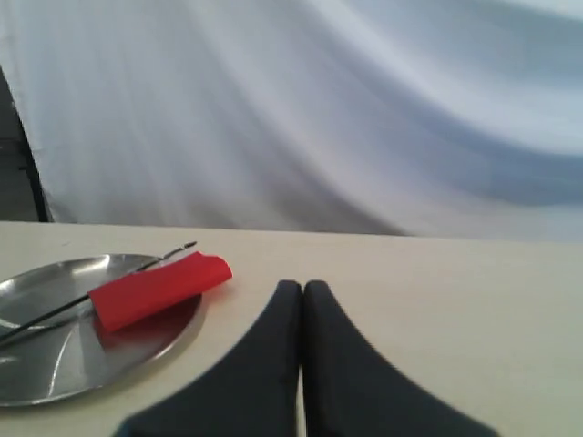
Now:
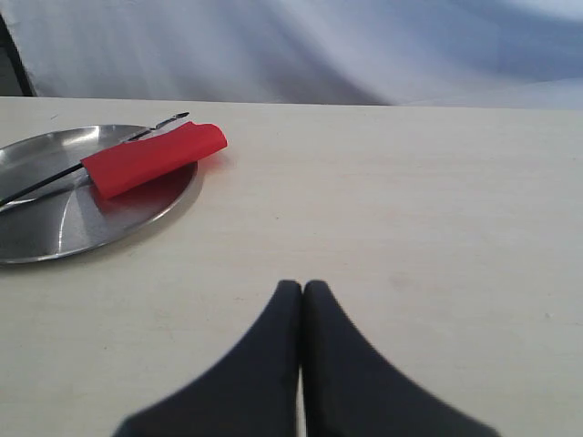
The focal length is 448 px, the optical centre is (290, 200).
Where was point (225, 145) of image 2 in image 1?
[230, 276]
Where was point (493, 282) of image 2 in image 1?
out of view
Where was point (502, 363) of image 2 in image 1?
out of view
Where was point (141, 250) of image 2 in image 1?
[139, 393]
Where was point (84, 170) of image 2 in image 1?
[90, 302]
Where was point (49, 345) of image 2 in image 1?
out of view
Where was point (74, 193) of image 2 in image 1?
[77, 326]
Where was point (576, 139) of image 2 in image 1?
[575, 272]
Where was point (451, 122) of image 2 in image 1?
[451, 252]
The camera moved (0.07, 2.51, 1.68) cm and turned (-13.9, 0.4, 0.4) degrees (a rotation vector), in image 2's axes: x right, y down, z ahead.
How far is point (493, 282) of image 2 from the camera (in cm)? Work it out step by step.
Same point in image 1: out of view, so can't triangulate
Depth by eye ≈ 38.8 cm
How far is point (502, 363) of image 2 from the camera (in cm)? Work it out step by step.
Same point in image 1: out of view, so can't triangulate
Depth by eye ≈ 32.2 cm
